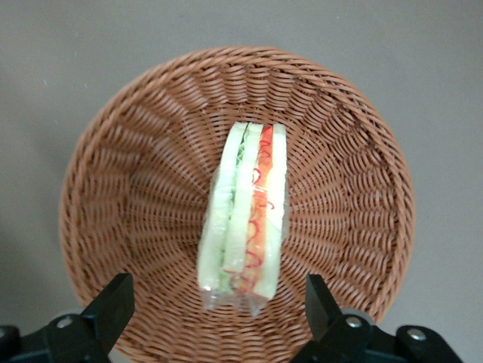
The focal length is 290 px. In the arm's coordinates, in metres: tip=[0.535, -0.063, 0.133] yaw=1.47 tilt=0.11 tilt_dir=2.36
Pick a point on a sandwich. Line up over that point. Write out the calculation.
Sandwich: at (243, 215)
Spot straight below the gripper: (221, 274)
Gap right in the picture: about 0.014 m
Gap up in the picture: about 0.030 m
Picture right, in the arm's axes = (cos(yaw), sin(yaw)) = (cos(1.47), sin(1.47)) = (0.101, 0.995)
Picture up, in the arm's axes = (-sin(yaw), cos(yaw)) = (-0.995, 0.101)
Move = gap right * picture right + gap up * picture up = 0.014 * (0.101, 0.995) + 0.030 * (-0.995, 0.101) = (-0.028, 0.017) m
New position = tip + move = (0.535, -0.063) + (-0.028, 0.017) = (0.507, -0.046) m
Distance to move = sqrt((-0.028)^2 + 0.017^2) = 0.033 m
Lined up to begin with (within 0.02 m)? 0.033 >= 0.02, so no
